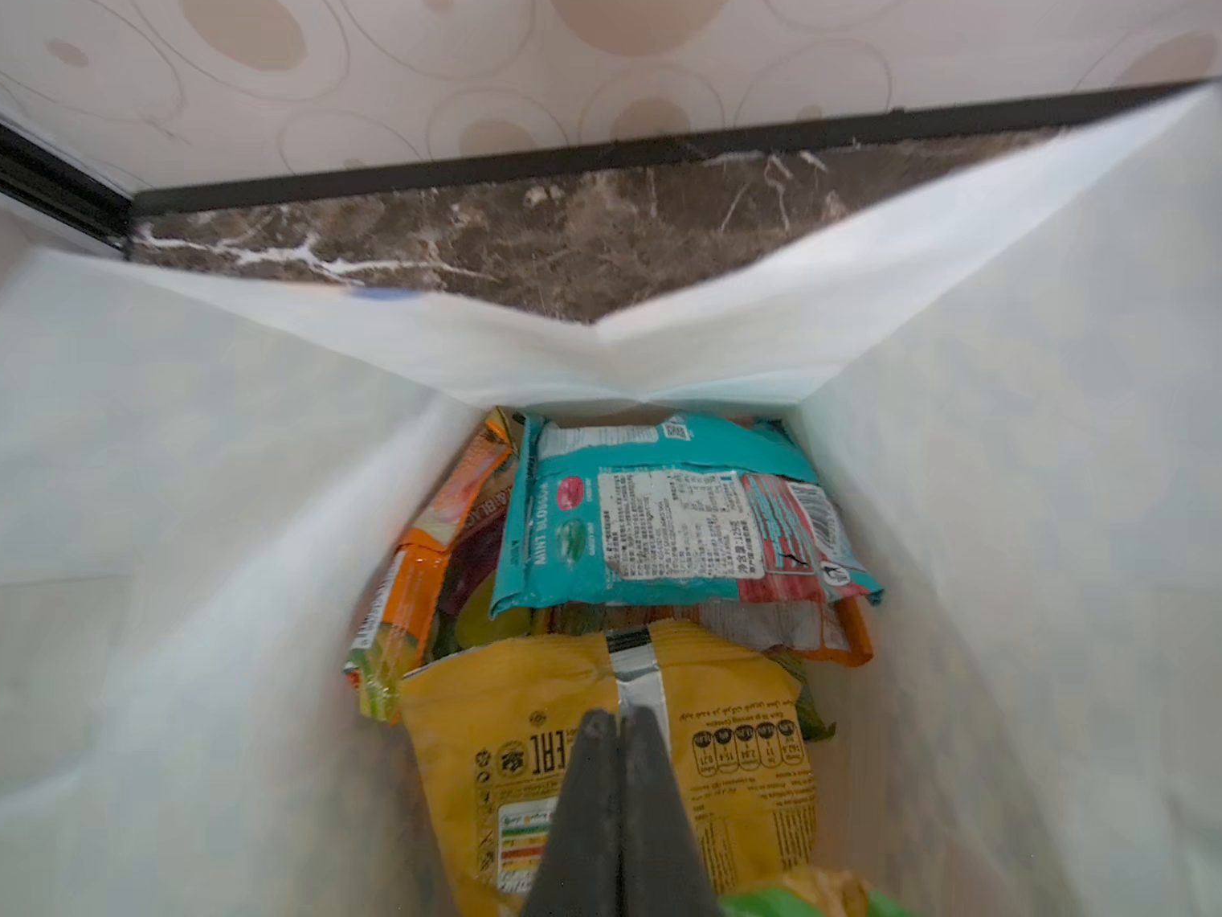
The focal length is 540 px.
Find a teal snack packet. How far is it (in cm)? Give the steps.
Location: (682, 509)
Edges: (510, 513), (832, 504)
Size in pixels = √((832 − 510)² + (513 − 504)²) = 322 px
Real size ≈ 13.5 cm
Distance = focal length × real size ÷ size in pixels = 540 × 13.5 ÷ 322 = 22.6 cm
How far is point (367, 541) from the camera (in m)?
0.198
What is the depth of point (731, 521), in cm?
21.1
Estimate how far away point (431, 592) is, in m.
0.208
